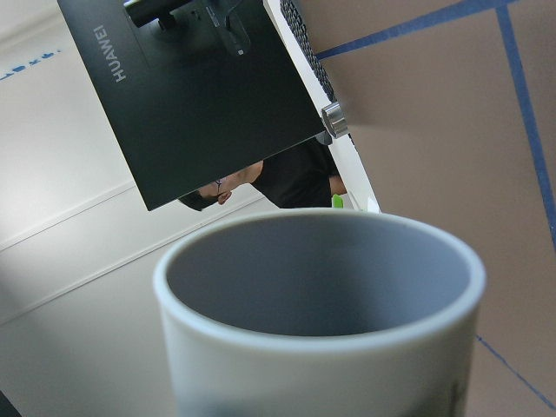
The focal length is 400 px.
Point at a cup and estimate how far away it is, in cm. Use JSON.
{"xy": [301, 312], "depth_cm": 15.4}
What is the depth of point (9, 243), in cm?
253.1
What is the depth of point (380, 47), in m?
0.410
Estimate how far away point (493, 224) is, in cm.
35.9
